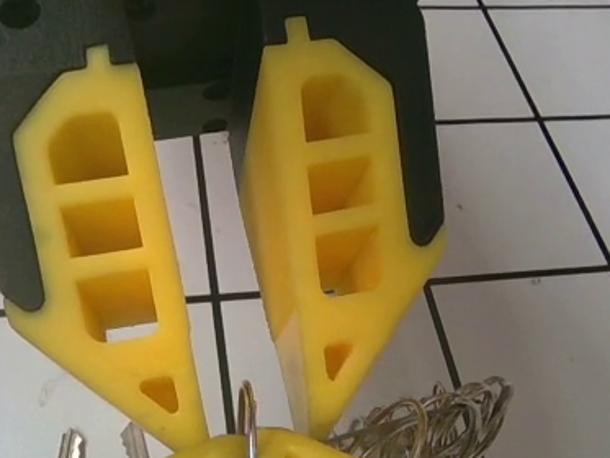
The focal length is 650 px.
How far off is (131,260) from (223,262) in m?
0.21

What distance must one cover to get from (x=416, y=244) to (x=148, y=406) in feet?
0.16

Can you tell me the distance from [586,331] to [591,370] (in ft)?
0.06

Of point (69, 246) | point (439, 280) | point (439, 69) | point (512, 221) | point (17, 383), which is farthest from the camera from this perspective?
point (439, 69)

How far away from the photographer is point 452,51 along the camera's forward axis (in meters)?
0.41

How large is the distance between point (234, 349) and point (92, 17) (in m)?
0.20

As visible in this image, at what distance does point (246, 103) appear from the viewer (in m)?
0.12

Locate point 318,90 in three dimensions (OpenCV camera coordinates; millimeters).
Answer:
(2, -22, 104)

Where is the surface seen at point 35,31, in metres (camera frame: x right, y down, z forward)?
(-0.041, -0.030, 0.093)

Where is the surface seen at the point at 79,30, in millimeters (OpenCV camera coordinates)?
(-34, -30, 94)

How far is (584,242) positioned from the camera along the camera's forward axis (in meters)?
0.34

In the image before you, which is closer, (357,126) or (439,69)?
(357,126)

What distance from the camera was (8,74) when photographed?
0.295ft

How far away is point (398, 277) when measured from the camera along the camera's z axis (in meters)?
0.10

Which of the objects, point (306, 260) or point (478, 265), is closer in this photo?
point (306, 260)

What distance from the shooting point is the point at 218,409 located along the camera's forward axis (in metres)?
0.26

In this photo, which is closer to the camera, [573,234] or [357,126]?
[357,126]

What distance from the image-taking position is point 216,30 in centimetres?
12.1

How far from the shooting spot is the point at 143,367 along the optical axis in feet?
0.31

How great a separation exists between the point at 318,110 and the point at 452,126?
0.28m

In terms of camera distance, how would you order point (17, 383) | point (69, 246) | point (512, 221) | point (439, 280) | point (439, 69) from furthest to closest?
point (439, 69)
point (512, 221)
point (439, 280)
point (17, 383)
point (69, 246)

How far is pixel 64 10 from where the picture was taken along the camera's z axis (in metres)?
0.10

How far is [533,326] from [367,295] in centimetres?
23.2
